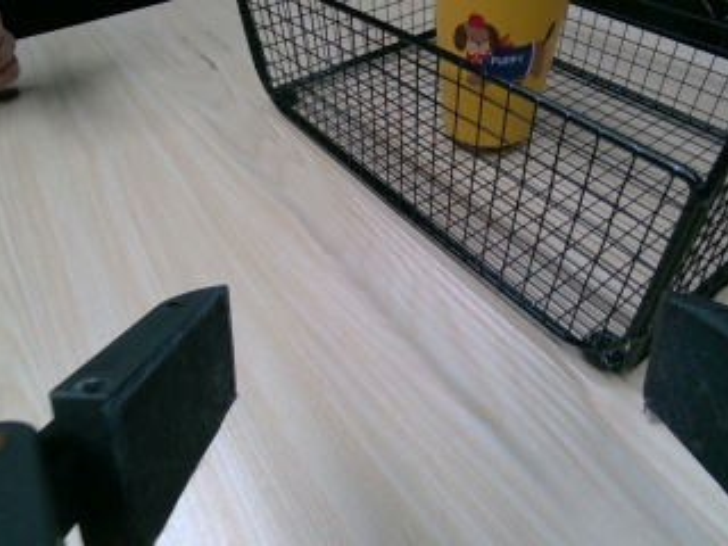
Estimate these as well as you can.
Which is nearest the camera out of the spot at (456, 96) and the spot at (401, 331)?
spot at (401, 331)
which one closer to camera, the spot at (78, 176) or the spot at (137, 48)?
spot at (78, 176)
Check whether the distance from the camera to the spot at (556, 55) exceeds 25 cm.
yes
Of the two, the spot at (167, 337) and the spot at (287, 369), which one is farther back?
spot at (287, 369)
